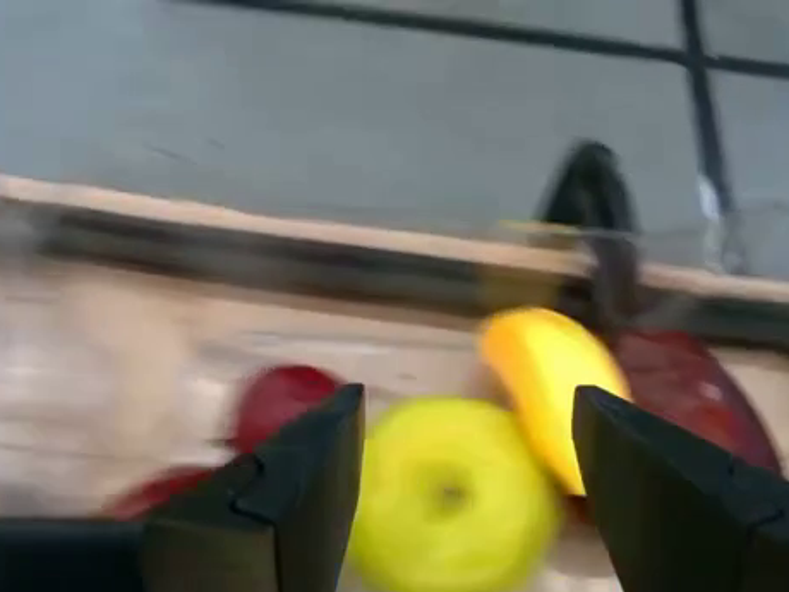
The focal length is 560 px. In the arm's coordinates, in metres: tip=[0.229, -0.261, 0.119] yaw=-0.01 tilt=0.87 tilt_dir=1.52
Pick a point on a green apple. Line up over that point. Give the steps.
Green apple: at (443, 498)
Going straight down, the gripper lands at: (442, 477)
Offset right in the image ≈ 0.000 m
Offset up in the image ≈ -0.006 m
Image right, in the arm's axes = (cos(yaw), sin(yaw)) = (cos(-0.01), sin(-0.01)) = (1.000, -0.010)
Image up, in the arm's axes = (-sin(yaw), cos(yaw)) = (0.010, 1.000)
Move = offset right · image right + offset up · image up = 0.000 · (1.000, -0.010) + (-0.006) · (0.010, 1.000) = (0.000, -0.006) m
New position = tip + move = (0.229, -0.261) + (0.000, -0.006) = (0.229, -0.267) m
Length of the move = √(0.000² + (-0.006)²) = 0.006 m
Lined up already (within 0.02 m)? 0.006 < 0.02, so yes
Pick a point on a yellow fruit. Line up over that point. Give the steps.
Yellow fruit: at (549, 386)
Going straight down, the gripper lands at: (442, 477)
Offset right in the image ≈ 0.034 m
Offset up in the image ≈ 0.026 m
Image right, in the arm's axes = (cos(yaw), sin(yaw)) = (cos(-0.01), sin(-0.01)) = (1.000, -0.010)
Image up, in the arm's axes = (-sin(yaw), cos(yaw)) = (0.010, 1.000)
Move = offset right · image right + offset up · image up = 0.034 · (1.000, -0.010) + 0.026 · (0.010, 1.000) = (0.034, 0.026) m
New position = tip + move = (0.229, -0.261) + (0.034, 0.026) = (0.263, -0.235) m
Length of the move = √(0.034² + 0.026²) = 0.043 m
Lined up already (within 0.02 m)? 0.043 ≥ 0.02, so no
